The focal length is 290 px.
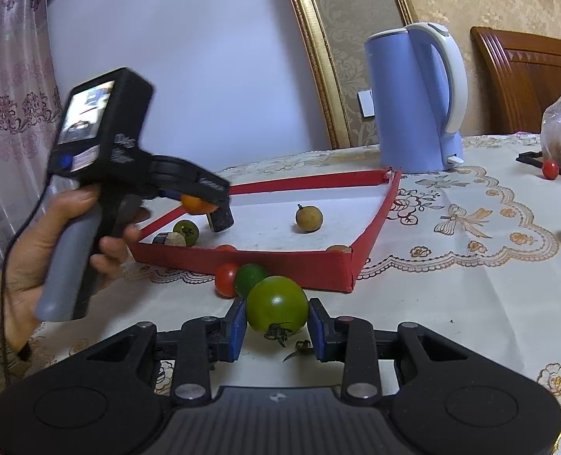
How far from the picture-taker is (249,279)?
0.693ft

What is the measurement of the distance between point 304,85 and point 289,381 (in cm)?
103.4

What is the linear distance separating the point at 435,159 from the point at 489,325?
1.064 ft

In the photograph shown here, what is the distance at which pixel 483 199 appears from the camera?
0.897 feet

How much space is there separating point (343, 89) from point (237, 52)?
0.428 m

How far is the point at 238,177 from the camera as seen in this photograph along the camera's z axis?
67.2 cm

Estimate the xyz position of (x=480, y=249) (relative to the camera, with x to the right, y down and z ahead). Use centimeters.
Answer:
(16.3, 1.7, 19.9)

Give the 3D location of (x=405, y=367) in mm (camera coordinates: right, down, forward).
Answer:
(36, 40, 71)

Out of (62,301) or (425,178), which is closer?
(62,301)

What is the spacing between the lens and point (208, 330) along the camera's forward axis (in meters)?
0.095

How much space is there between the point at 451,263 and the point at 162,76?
122.9 centimetres

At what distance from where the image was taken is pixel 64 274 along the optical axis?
0.161m

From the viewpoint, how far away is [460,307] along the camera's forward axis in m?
0.154

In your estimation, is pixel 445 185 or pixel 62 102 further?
pixel 62 102

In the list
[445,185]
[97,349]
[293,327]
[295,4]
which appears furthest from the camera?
[295,4]

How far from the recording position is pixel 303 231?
0.320m

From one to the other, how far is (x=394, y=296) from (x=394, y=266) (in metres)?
0.038

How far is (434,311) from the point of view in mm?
159

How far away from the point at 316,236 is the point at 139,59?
1.207 m

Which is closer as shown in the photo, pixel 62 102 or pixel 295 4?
pixel 295 4

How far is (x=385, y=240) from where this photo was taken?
10.11 inches

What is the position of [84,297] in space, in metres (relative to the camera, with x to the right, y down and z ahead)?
(-0.144, 0.051, 0.177)

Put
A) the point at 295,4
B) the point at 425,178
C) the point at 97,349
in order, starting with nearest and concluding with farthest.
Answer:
the point at 97,349
the point at 425,178
the point at 295,4
